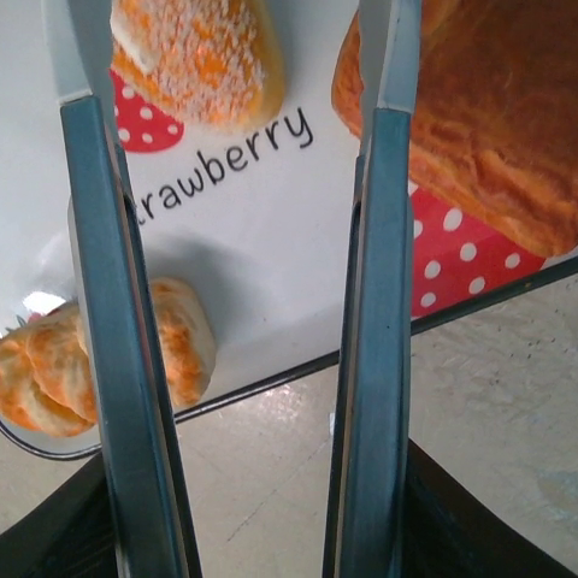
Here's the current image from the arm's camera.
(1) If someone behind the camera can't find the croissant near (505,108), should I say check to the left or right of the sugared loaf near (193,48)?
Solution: Right.
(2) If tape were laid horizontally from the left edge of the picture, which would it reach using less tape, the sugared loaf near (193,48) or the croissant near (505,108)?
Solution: The sugared loaf.
